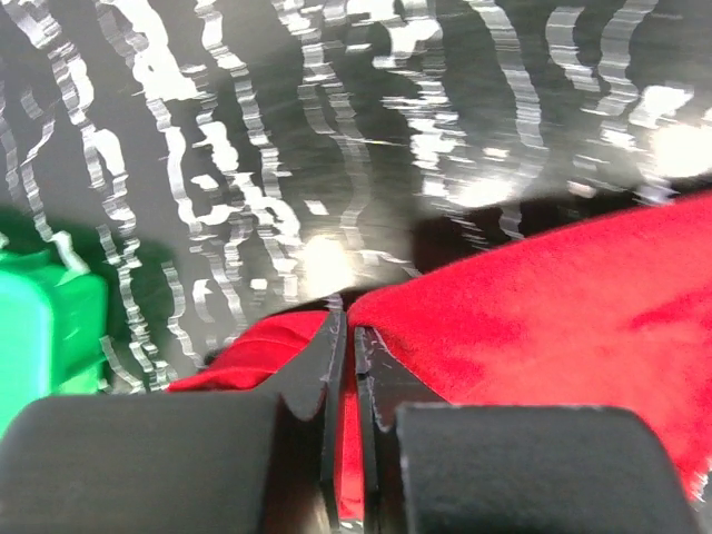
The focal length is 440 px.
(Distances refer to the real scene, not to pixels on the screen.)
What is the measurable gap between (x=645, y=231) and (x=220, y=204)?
22.9cm

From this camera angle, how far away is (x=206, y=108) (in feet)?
0.815

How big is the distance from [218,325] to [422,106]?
0.180 m

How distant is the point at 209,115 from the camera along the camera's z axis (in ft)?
0.817

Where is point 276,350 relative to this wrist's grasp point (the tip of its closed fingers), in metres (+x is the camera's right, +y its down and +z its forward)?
(-0.046, 0.028, 0.108)

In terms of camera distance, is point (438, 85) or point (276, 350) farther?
point (276, 350)

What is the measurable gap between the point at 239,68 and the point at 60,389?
0.209 metres

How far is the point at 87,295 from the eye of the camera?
26.4 cm

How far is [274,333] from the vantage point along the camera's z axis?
26.1cm

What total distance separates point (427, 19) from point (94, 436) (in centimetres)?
24.3

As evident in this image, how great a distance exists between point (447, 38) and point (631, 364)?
0.202 meters

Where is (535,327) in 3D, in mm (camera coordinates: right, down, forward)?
(92, 29, 223)

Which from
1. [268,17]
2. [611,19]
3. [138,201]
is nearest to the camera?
[611,19]

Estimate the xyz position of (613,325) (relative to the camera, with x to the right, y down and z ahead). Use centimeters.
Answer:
(13.5, 2.9, 22.8)

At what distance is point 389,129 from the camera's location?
0.774ft

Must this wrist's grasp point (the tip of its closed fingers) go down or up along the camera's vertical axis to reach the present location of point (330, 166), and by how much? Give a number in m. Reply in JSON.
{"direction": "up", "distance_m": 0.078}

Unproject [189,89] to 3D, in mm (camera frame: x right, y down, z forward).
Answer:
(-97, -104, 248)

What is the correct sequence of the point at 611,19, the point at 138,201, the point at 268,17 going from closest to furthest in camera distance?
the point at 611,19 → the point at 268,17 → the point at 138,201

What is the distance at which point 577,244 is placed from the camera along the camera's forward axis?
0.210 metres

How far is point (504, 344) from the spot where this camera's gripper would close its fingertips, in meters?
0.110

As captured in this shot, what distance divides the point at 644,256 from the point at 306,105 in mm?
191

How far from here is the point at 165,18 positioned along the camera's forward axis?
0.791 feet

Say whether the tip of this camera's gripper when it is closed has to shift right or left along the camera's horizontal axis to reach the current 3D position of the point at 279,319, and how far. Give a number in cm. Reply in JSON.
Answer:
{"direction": "left", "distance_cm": 4.5}

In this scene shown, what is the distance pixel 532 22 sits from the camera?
0.215 metres

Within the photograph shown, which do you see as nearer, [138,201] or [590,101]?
[590,101]

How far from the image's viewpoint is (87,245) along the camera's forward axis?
10.95 inches

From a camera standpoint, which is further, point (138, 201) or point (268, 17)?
point (138, 201)
